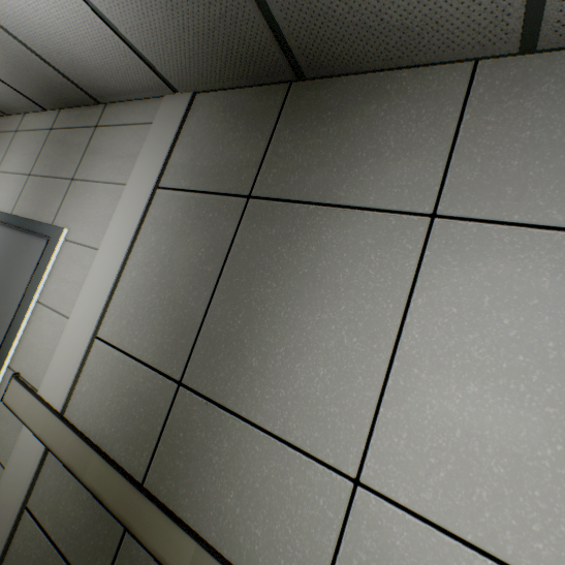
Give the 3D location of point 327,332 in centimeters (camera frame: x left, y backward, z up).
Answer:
(-18, -133, -20)

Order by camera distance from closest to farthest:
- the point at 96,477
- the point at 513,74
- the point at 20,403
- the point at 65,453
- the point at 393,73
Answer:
the point at 513,74
the point at 393,73
the point at 96,477
the point at 65,453
the point at 20,403

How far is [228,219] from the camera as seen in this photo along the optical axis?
177 cm

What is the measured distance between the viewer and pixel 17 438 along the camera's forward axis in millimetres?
2118

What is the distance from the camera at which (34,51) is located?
95.2 inches

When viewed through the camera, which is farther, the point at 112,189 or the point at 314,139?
the point at 112,189

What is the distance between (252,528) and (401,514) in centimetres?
57

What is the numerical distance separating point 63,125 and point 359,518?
379cm

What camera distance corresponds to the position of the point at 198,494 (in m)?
1.41

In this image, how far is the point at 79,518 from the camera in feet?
5.56

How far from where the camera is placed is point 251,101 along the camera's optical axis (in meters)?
1.95

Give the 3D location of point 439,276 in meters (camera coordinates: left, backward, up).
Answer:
(-0.57, -1.18, 0.02)

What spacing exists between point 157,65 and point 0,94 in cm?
247

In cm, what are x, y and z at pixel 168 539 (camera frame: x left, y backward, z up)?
(46, -135, -104)

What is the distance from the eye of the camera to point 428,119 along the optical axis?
1372mm

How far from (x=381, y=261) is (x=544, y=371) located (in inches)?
24.4

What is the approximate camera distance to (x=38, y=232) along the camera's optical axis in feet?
8.82

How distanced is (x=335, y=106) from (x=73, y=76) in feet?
7.11

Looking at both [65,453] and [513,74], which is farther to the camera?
[65,453]

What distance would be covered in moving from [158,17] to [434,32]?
4.39ft

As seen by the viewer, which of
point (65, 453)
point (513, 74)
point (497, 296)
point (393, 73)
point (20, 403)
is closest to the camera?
point (497, 296)

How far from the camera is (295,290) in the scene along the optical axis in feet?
4.76
